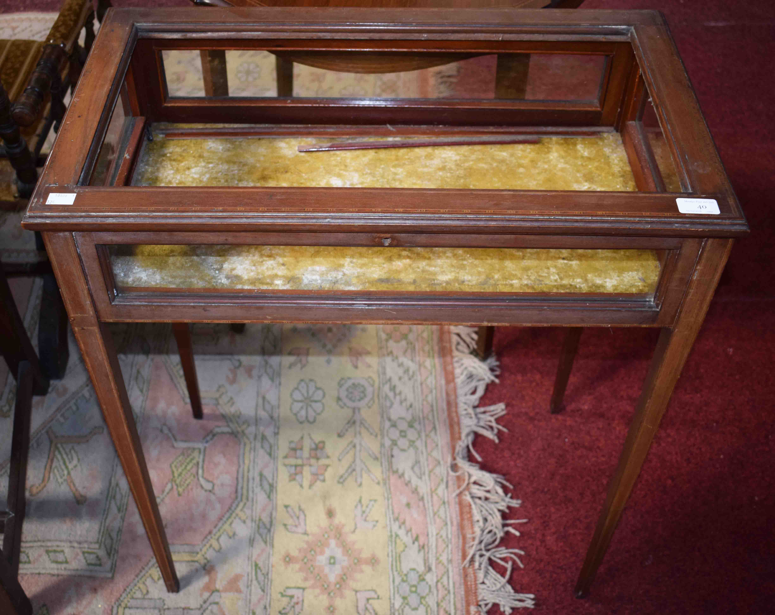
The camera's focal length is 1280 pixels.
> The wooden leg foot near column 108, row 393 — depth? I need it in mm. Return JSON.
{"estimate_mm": 1254}
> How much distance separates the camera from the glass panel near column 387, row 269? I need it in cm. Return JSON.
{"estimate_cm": 123.3}
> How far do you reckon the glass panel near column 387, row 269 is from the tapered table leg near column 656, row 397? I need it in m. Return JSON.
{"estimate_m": 0.297}
